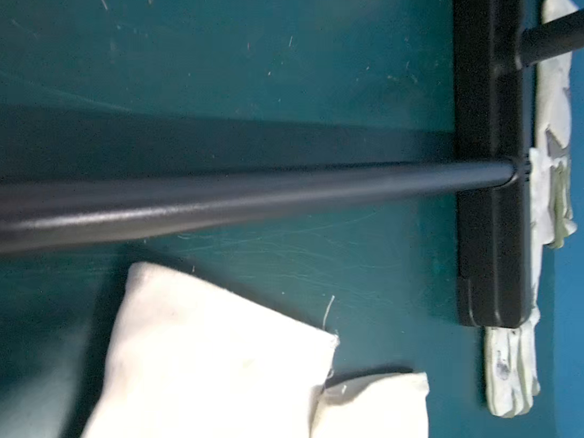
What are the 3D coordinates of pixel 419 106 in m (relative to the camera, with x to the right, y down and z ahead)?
(0.082, -0.070, 0.285)

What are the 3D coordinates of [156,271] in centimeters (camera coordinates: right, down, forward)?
(-5.1, 1.9, 12.7)

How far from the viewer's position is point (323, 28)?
209 mm

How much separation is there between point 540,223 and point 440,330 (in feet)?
0.753

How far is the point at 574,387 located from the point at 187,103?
67.1 centimetres

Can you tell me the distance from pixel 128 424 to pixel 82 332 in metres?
0.037

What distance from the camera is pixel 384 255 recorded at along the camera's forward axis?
254 millimetres

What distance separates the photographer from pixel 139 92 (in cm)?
12.9

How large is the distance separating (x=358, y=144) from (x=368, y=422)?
15.9 cm

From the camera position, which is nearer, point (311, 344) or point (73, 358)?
point (73, 358)

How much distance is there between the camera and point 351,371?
0.227m

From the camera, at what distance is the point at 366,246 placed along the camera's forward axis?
0.782ft

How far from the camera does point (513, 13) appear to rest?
30.7 cm

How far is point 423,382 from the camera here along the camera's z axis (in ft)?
0.893

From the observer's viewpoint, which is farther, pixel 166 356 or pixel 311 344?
pixel 311 344

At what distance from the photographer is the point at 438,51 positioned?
0.304 m

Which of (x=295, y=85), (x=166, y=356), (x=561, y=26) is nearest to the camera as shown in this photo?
(x=166, y=356)
